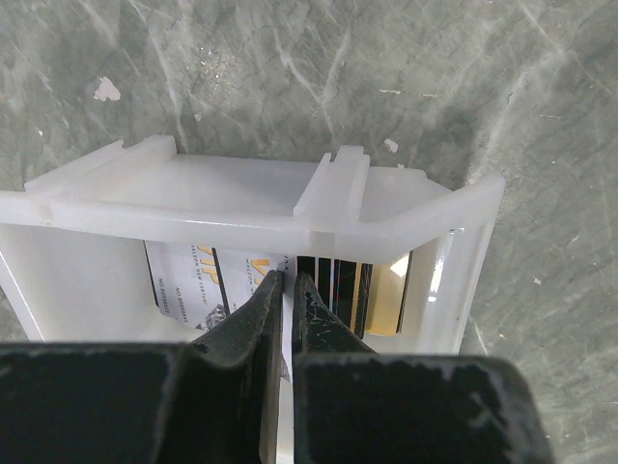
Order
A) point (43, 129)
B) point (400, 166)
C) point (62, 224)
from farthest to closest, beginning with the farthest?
point (43, 129)
point (400, 166)
point (62, 224)

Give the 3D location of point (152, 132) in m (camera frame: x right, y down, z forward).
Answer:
(-0.077, -0.050, 0.185)

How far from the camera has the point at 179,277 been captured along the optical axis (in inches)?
7.98

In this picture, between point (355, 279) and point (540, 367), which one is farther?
point (540, 367)

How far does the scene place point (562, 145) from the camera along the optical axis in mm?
150

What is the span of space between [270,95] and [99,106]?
0.088 metres

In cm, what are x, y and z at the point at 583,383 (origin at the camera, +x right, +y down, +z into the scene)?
(15.2, 8.2, 20.6)

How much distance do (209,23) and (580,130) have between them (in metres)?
0.154

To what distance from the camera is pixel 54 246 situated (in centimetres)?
14.8

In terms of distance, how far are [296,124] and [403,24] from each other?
0.187ft

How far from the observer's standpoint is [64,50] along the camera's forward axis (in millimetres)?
173

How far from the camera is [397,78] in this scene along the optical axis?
150mm

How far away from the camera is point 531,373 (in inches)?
8.29

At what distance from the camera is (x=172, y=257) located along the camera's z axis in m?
0.198

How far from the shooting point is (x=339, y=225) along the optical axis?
103 millimetres

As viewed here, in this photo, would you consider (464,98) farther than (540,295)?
No

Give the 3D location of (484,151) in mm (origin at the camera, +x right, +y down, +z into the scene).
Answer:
(74, -35, 157)

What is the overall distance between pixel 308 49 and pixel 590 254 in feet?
0.504

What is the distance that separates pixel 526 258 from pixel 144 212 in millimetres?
166

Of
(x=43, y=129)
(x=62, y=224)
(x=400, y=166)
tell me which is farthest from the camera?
(x=43, y=129)

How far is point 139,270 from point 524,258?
7.63 inches

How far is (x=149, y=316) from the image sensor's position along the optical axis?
212mm

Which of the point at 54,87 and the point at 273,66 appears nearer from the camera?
the point at 273,66
